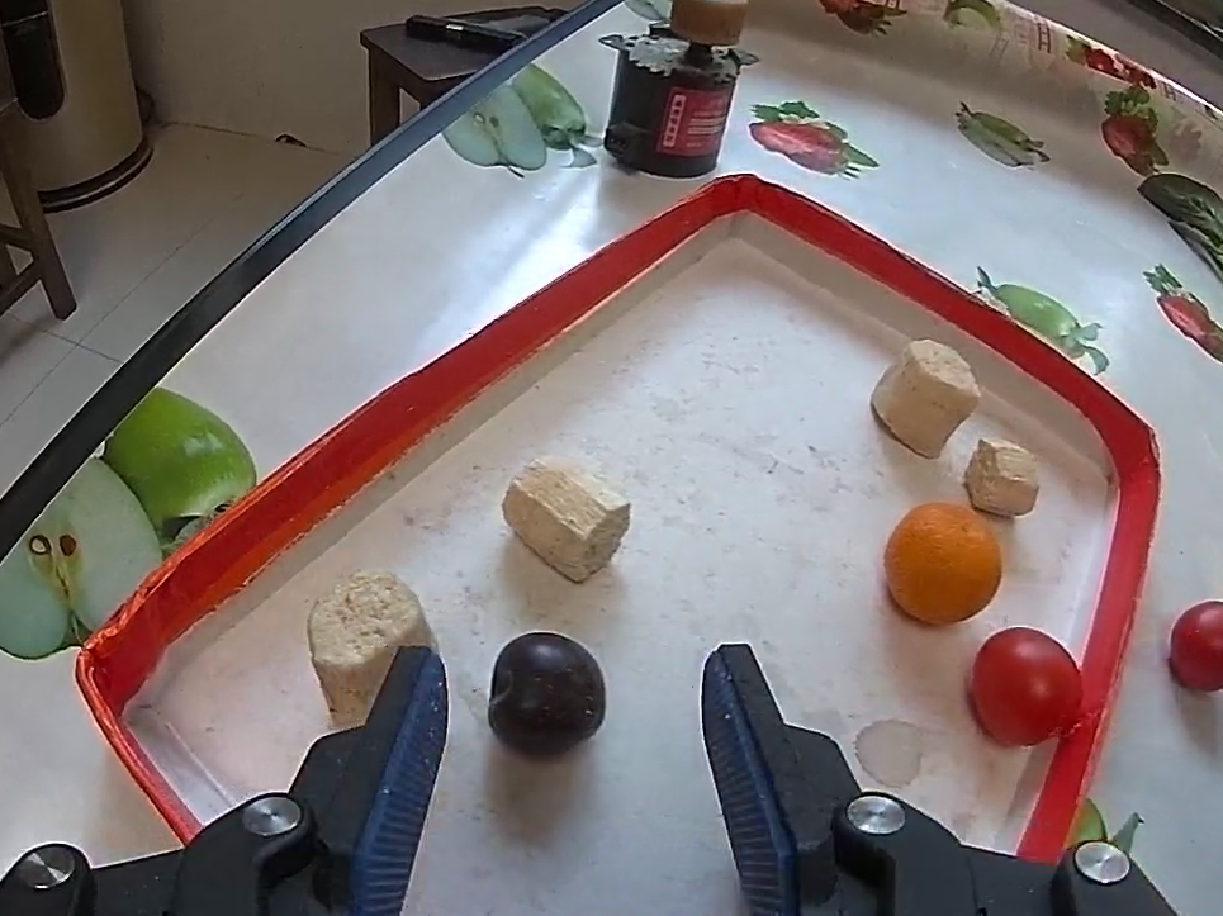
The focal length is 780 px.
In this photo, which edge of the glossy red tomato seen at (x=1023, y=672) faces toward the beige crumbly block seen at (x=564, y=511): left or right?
left
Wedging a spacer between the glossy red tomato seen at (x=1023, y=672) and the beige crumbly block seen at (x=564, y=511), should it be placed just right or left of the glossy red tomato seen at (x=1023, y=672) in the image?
left
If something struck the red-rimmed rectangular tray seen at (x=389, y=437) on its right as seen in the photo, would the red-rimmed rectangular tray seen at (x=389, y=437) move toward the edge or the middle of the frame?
the edge
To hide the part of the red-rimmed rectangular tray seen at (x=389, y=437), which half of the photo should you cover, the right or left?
left
